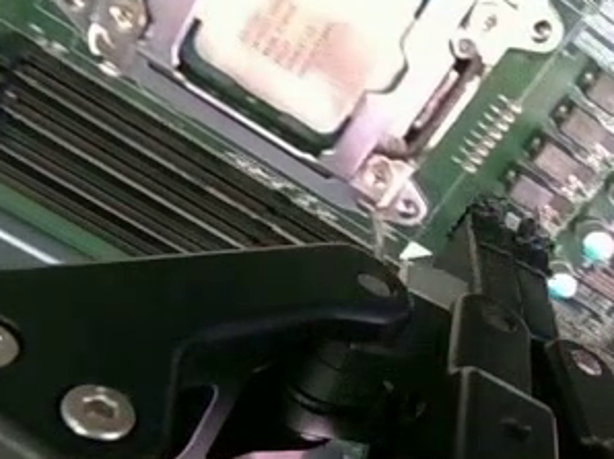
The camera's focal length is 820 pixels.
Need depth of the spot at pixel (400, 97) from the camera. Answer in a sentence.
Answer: The estimated depth of the spot at pixel (400, 97) from the camera is 19.8 centimetres.
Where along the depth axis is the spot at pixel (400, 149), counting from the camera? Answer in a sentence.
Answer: The estimated depth of the spot at pixel (400, 149) from the camera is 20.6 centimetres.
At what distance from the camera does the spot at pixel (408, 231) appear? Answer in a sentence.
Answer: Along the camera's viewing axis, the spot at pixel (408, 231) is 22.0 centimetres out.
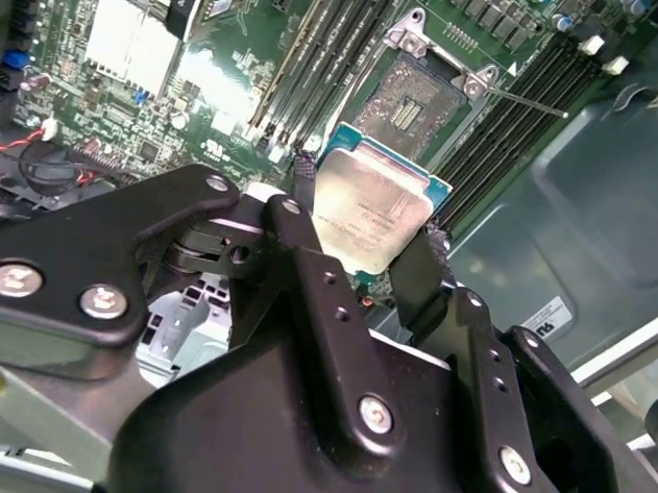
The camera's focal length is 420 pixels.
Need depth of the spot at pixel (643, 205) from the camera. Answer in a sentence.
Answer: The estimated depth of the spot at pixel (643, 205) from the camera is 19.2 centimetres.
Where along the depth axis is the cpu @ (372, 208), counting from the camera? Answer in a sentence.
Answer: The estimated depth of the cpu @ (372, 208) from the camera is 14.4 centimetres.
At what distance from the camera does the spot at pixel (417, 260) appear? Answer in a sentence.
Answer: Along the camera's viewing axis, the spot at pixel (417, 260) is 14.4 centimetres out.
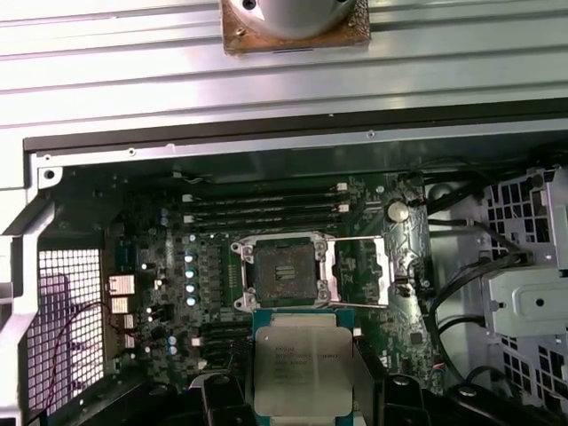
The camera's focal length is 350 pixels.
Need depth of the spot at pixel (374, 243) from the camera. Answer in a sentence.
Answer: The estimated depth of the spot at pixel (374, 243) from the camera is 34.3 centimetres.
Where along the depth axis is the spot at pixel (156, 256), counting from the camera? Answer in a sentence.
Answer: The estimated depth of the spot at pixel (156, 256) from the camera is 34.6 centimetres.
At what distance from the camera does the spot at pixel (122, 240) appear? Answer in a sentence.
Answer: Along the camera's viewing axis, the spot at pixel (122, 240) is 34.4 centimetres out.
